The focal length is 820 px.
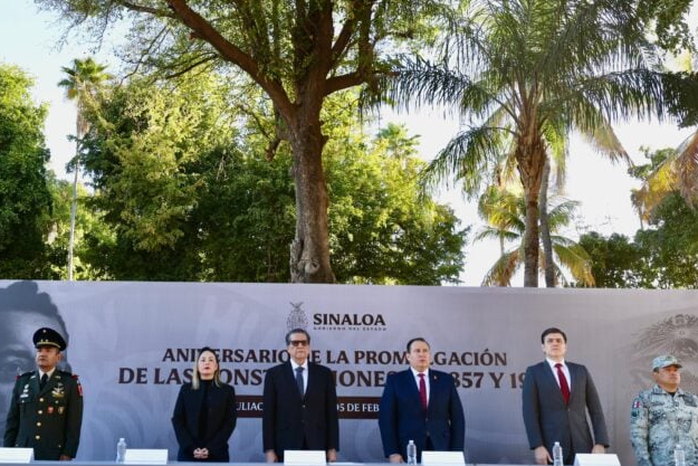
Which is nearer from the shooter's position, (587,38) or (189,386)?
(189,386)

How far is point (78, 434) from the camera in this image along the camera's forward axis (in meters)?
6.20

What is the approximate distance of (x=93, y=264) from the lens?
21.7 meters

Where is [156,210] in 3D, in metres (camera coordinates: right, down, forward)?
(-4.69, -0.54, 19.77)

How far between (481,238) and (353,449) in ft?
71.1

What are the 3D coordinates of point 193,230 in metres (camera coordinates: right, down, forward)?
(-4.02, -0.06, 21.01)

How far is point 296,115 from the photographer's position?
12719 millimetres

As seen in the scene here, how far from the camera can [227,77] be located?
15.9 m

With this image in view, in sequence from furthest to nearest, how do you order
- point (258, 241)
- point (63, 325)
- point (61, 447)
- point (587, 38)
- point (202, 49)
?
point (258, 241) > point (202, 49) > point (587, 38) > point (63, 325) > point (61, 447)

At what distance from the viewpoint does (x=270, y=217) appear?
20105 millimetres

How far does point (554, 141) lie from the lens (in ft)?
47.2

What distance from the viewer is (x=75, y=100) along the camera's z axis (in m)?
36.1

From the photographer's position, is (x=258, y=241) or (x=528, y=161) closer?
(x=528, y=161)

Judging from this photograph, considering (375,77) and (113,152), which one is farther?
(113,152)

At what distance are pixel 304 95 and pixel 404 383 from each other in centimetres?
696

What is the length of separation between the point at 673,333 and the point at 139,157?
14.6m

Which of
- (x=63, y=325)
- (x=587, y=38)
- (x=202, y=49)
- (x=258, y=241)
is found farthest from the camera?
(x=258, y=241)

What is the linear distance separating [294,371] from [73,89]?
32.7 m

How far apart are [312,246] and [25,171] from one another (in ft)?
31.4

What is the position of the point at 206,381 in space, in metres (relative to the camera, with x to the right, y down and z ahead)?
(-1.15, 1.19, 6.49)

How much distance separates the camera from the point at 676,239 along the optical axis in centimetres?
2290

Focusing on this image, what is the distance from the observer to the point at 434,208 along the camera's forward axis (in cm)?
2284

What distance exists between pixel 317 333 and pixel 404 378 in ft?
6.96
